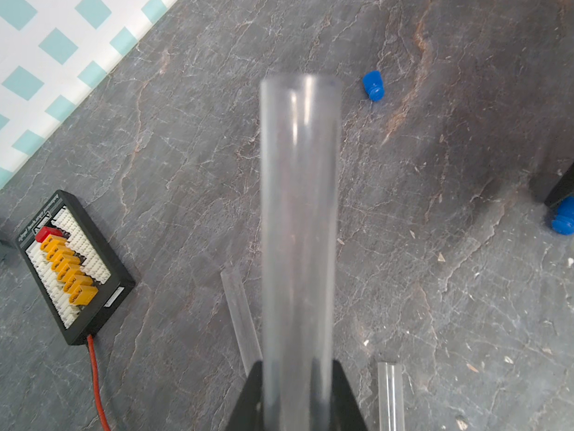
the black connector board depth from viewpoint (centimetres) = 32
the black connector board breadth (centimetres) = 7
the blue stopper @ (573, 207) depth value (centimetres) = 20
